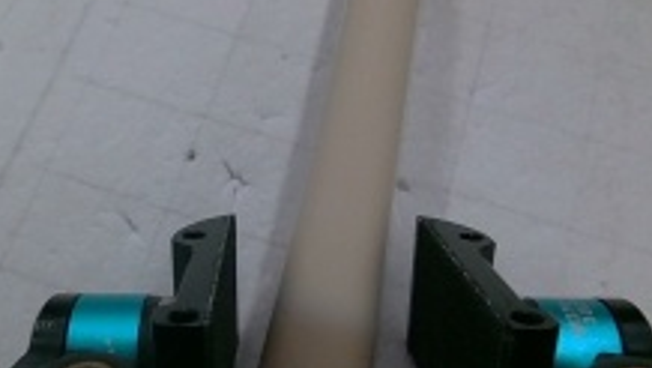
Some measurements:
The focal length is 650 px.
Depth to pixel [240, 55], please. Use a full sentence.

Pixel [240, 55] has a depth from the camera of 0.131 metres.

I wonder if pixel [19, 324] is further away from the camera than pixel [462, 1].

nope

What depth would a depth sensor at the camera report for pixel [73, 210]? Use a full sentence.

The scene depth at pixel [73, 210] is 0.114 metres.

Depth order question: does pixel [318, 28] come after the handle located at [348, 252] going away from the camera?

yep

